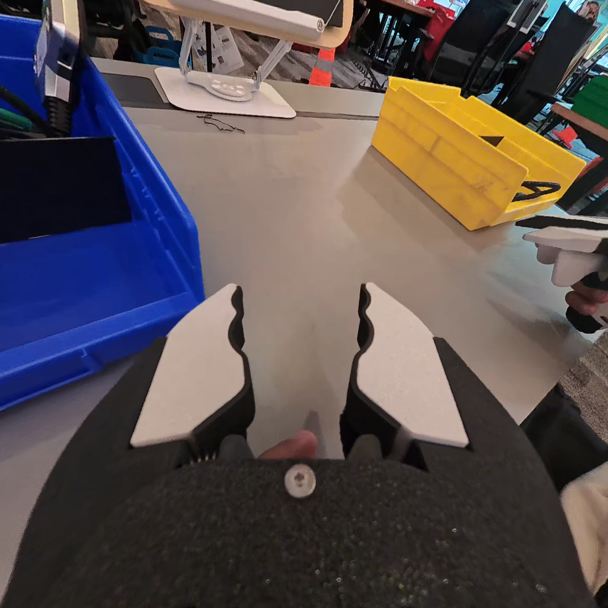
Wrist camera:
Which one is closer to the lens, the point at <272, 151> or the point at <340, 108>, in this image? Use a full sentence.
Looking at the point at <272, 151> and the point at <340, 108>, what sits nearer the lens is the point at <272, 151>.

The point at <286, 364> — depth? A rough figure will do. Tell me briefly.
The depth of the point at <286, 364> is 21 cm.

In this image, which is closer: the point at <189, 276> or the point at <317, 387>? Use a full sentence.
Measured from the camera, the closer of the point at <189, 276> and the point at <317, 387> is the point at <189, 276>.

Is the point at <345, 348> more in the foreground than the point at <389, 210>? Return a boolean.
true

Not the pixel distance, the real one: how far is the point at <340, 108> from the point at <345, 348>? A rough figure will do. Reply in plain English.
Straight-line distance, the point at <340, 108> to the point at <345, 348>: 61 cm.

